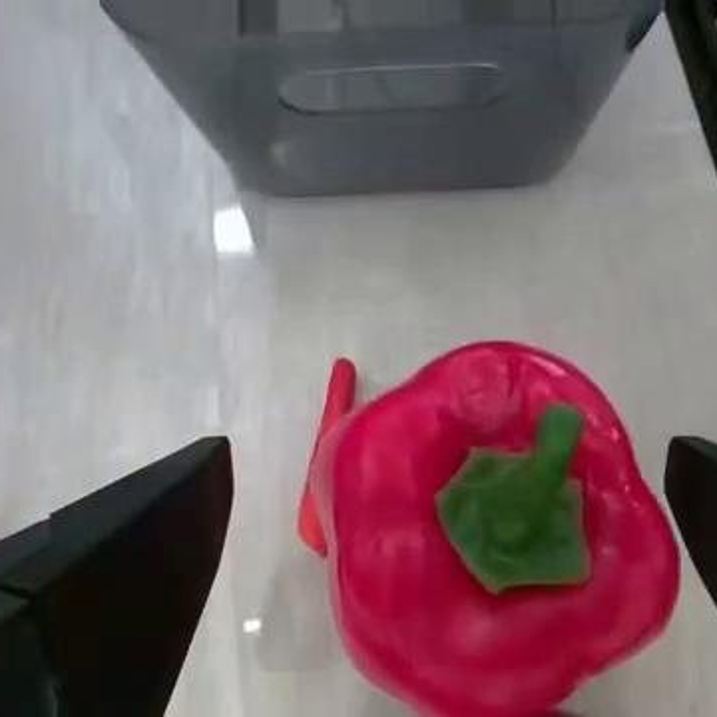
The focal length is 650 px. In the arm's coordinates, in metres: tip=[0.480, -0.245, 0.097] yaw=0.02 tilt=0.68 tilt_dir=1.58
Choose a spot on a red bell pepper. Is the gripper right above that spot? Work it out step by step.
Red bell pepper: pixel (502, 522)
Where the gripper would land: (448, 483)
Gap right in the picture ≈ 0.009 m
Gap up in the picture ≈ -0.007 m
Picture right, in the arm's axes = (cos(yaw), sin(yaw)) = (cos(0.02), sin(0.02)) = (1.000, 0.020)
Picture up, in the arm's axes = (-sin(yaw), cos(yaw)) = (-0.020, 1.000)
Move = gap right × picture right + gap up × picture up = 0.009 × (1.000, 0.020) + (-0.007) × (-0.020, 1.000) = (0.009, -0.007) m
New position = tip + move = (0.480, -0.245) + (0.009, -0.007) = (0.489, -0.252) m
Distance to move = √(0.009² + (-0.007)²) = 0.011 m
Lined up (within 0.02 m)? 0.011 < 0.02, so yes
